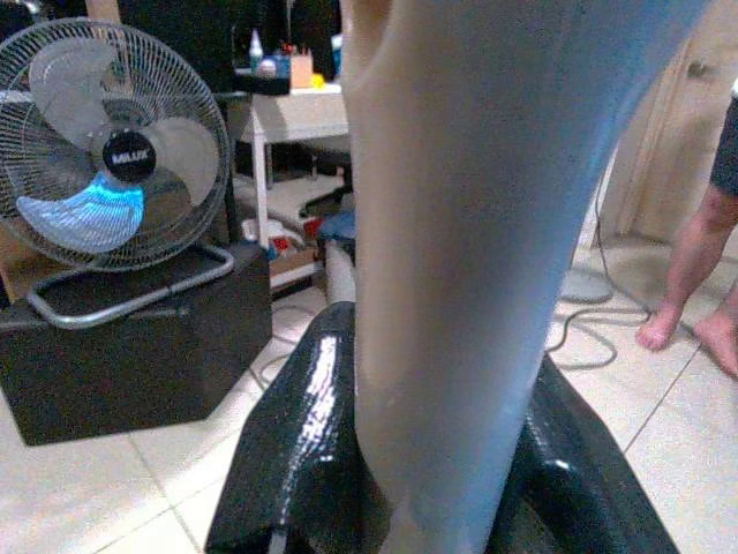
What's the z-distance of the point at (60, 453) from the camera? -> 93.5 centimetres
Depth estimate for the desk fan seen at (111, 146), please. -> 80.2 centimetres
How far is the point at (305, 376) from where the picture was taken? -> 6.4 centimetres
